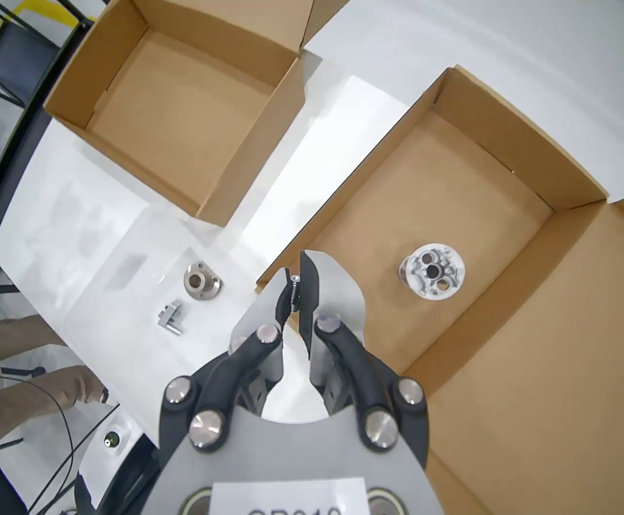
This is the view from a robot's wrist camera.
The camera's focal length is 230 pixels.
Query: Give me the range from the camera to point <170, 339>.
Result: roughly 34.4 centimeters
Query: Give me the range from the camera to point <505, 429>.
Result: roughly 20.8 centimeters
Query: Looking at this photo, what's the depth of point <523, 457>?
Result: roughly 19.9 centimeters
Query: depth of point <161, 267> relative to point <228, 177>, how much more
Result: roughly 7.7 centimeters
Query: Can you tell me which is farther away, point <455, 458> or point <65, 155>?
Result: point <65, 155>
